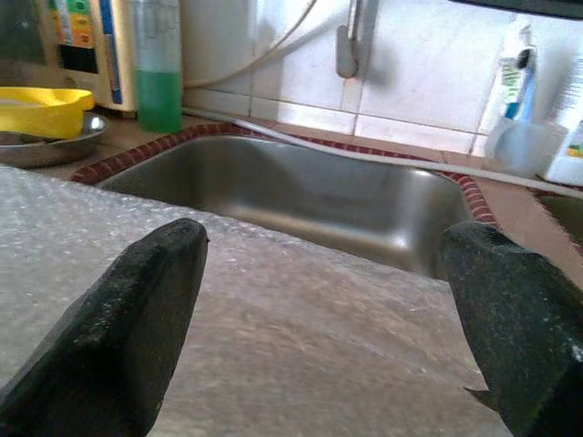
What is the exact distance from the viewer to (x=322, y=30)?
1.895 ft

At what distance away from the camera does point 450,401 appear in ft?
0.51

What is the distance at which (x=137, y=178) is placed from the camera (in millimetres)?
441

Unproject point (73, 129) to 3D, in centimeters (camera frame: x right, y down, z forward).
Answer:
(-23.0, -8.9, 39.0)

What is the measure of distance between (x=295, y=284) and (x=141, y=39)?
16.43 inches

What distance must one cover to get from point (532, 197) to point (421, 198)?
0.14 m

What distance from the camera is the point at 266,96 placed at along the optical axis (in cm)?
64.5

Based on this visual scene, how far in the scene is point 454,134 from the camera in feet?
1.93

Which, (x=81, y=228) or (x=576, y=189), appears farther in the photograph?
(x=576, y=189)

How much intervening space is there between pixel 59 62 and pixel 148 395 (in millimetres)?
586

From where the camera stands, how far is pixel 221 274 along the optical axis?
21.2 centimetres

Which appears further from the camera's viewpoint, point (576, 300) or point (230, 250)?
point (230, 250)

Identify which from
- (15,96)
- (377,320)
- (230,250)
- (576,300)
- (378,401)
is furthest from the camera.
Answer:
(15,96)

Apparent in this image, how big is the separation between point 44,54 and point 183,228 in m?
0.56

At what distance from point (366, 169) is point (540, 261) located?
0.50m

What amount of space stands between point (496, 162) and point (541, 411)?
497 mm

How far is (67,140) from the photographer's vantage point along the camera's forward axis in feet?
1.25

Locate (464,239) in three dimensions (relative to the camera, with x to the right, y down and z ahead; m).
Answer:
(0.043, 0.006, 0.089)

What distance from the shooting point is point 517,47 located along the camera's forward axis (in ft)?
1.43

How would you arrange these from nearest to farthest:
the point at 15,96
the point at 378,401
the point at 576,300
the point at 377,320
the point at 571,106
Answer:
the point at 576,300, the point at 378,401, the point at 377,320, the point at 15,96, the point at 571,106

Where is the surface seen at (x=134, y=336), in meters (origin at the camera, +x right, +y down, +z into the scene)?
(-0.026, 0.021, 0.061)

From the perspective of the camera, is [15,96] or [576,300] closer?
[576,300]

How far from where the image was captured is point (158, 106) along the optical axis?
0.51 m
